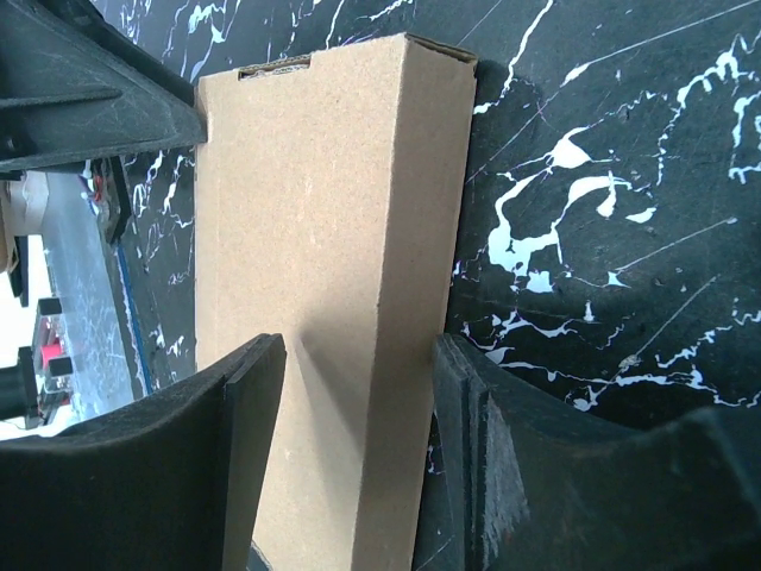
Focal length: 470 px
How far ahead of the fingertips is the cardboard at [331, 161], measured along the gripper's pointing direction?
(A) 3.5 centimetres (B) 2.3 centimetres (C) 5.4 centimetres (D) 1.5 centimetres

A

Work out how far left or right the cardboard at [331, 161] is from the claw.

0.6 centimetres left

